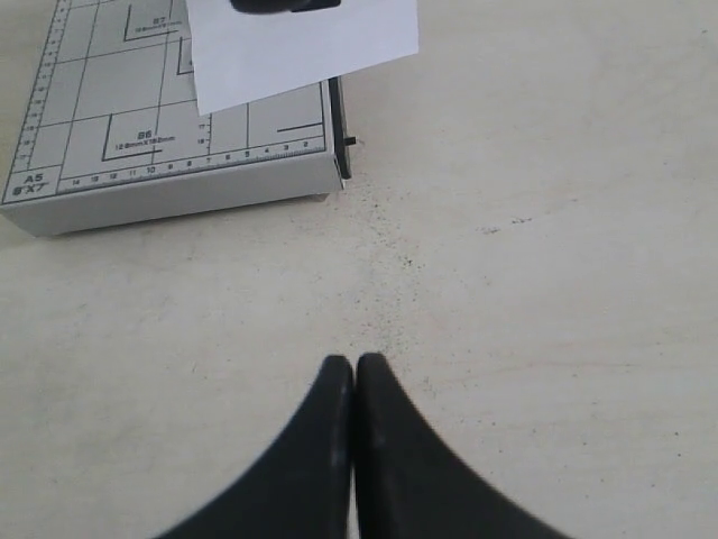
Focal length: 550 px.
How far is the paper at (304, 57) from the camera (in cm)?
31.7
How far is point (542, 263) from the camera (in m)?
0.27
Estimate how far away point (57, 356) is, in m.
0.28
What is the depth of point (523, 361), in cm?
24.5
